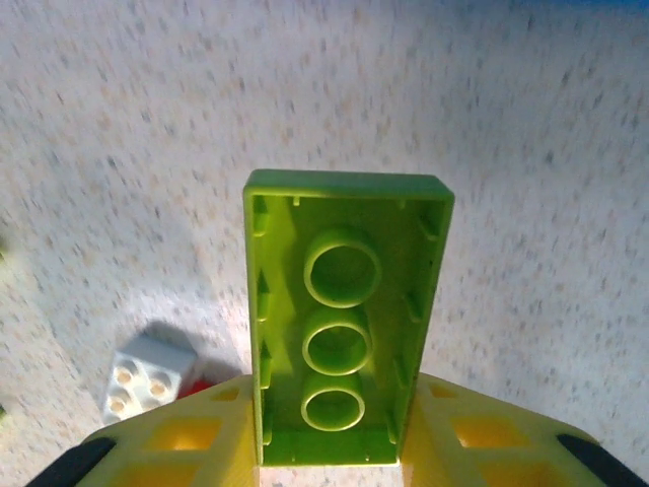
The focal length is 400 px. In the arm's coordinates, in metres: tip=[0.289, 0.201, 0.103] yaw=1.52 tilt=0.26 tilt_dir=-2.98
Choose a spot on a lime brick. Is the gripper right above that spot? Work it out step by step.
Lime brick: pixel (345, 315)
Going straight down, the gripper lands at: (331, 395)
Gap right in the image ≈ 0.003 m
Gap up in the image ≈ 0.024 m
Image right, in the arm's axes = (cos(yaw), sin(yaw)) = (cos(1.52), sin(1.52)) = (0.051, 0.999)
Image up, in the arm's axes = (-sin(yaw), cos(yaw)) = (-0.999, 0.051)
Move = gap right × image right + gap up × image up = 0.003 × (0.051, 0.999) + 0.024 × (-0.999, 0.051) = (-0.024, 0.004) m
New position = tip + move = (0.289, 0.201) + (-0.024, 0.004) = (0.265, 0.205) m
Length of the move = √((-0.024)² + 0.004²) = 0.024 m
Lined up (within 0.02 m)? 0.024 ≥ 0.02, so no
